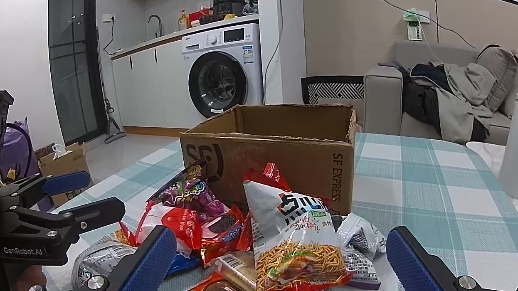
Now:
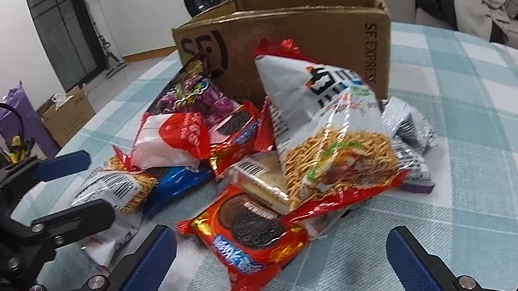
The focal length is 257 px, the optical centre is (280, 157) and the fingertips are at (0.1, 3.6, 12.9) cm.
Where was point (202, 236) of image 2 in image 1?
out of view
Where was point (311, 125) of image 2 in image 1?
[278, 236]
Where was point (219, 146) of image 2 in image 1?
[208, 240]
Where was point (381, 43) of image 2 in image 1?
[345, 170]
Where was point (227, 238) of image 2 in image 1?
out of view
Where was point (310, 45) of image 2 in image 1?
[289, 167]
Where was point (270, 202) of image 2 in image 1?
[244, 288]
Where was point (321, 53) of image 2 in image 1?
[297, 174]
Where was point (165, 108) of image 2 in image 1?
[166, 200]
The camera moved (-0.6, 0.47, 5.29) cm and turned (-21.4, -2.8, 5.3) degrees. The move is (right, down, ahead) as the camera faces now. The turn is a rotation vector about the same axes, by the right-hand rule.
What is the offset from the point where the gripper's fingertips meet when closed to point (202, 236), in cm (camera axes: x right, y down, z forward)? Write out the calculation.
Same point in image 1: out of view, so can't triangulate
Depth ≈ 14.4 cm
Right of the camera ≈ -4.7 cm
Down from the camera ≈ 4.7 cm
From the fingertips = (right, down, depth) - fingertips = (-4.7, 4.7, 14.4) - (0.1, 3.6, 12.9) = (-4.8, 1.1, 1.5) cm
Would closing now pinch that exact spot? maybe
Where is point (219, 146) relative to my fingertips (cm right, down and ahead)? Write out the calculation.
Same point in image 1: (208, 240)
Lens distortion: small
Without the rotation = (208, 240) rotated by (21.4, 2.8, -5.3) degrees = (228, 146)
Shift in x = 228 - 219 = 9 px, too small to triangulate
Depth ≈ 20.0 cm
Right of the camera ≈ -4.9 cm
Down from the camera ≈ -0.9 cm
From the fingertips = (right, down, depth) - fingertips = (-4.9, -0.9, 20.0) - (0.1, 3.6, 12.9) = (-5.0, -4.5, 7.1) cm
Would closing now pinch that exact spot? no
